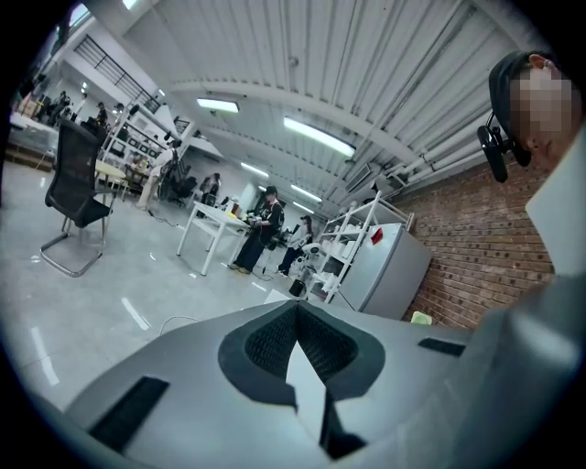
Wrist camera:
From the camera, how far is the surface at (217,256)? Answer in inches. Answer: 90.7 inches
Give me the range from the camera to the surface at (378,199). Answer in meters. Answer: 1.566 meters
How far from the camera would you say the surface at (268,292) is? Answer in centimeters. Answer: 203.0 centimeters
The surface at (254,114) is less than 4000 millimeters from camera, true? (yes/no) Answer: Yes
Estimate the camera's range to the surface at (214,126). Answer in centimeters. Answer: 344.5 centimeters
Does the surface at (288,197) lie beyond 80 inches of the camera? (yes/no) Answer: Yes
